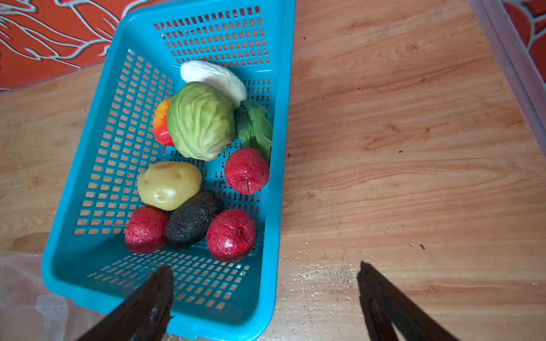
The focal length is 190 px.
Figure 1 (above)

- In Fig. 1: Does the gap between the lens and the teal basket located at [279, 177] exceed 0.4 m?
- no
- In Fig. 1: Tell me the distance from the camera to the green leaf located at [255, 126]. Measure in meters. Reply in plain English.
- 0.271 m.
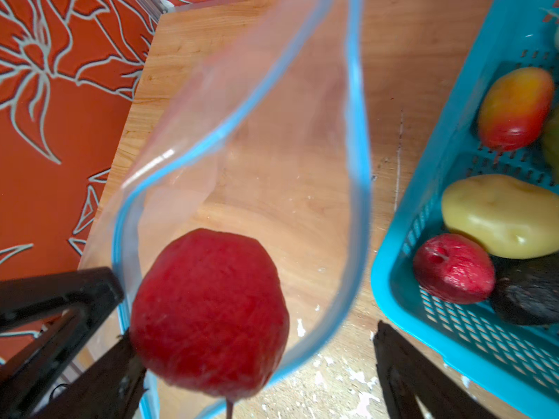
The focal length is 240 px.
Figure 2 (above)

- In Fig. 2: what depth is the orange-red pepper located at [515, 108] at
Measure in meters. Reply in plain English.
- That's 0.233 m.
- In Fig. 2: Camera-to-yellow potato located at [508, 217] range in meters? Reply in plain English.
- Looks like 0.218 m.
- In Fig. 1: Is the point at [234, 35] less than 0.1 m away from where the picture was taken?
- no
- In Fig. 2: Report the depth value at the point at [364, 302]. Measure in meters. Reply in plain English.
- It's roughly 0.292 m from the lens.
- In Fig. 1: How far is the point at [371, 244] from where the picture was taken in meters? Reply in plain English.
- Somewhere near 0.235 m.
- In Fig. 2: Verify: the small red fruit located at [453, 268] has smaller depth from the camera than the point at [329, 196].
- yes
